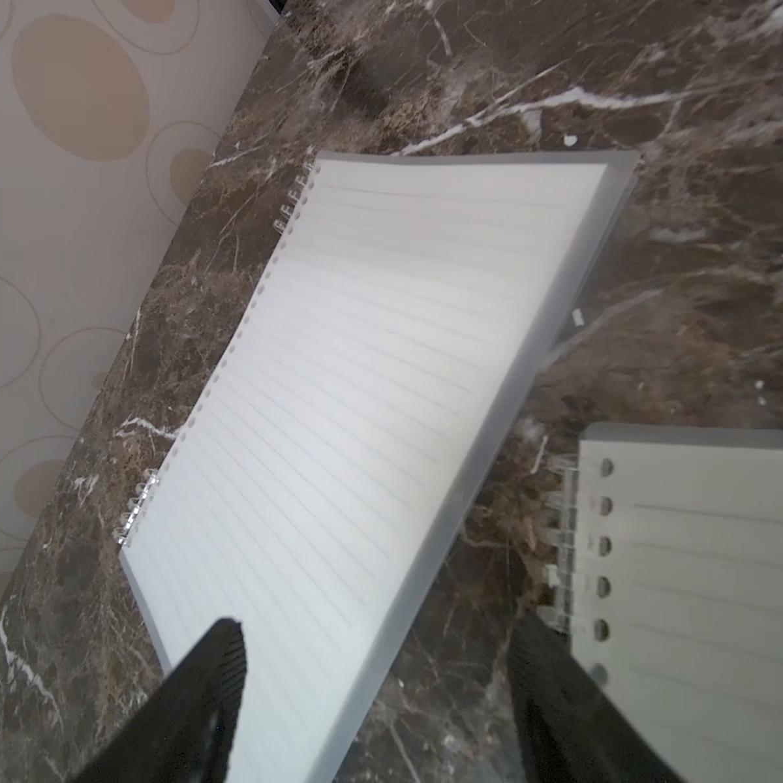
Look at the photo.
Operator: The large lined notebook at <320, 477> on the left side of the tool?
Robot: yes
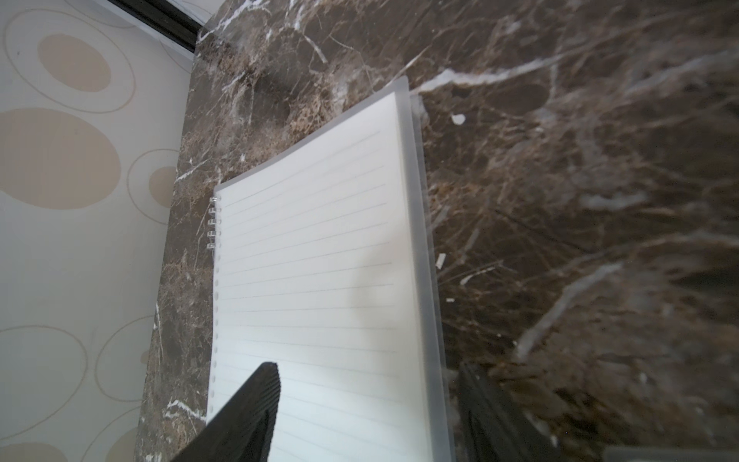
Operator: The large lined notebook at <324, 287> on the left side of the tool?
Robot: yes
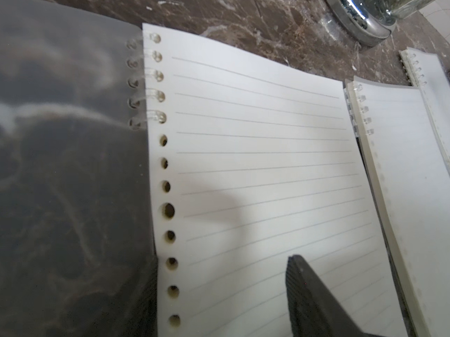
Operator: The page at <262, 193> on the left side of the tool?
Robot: no
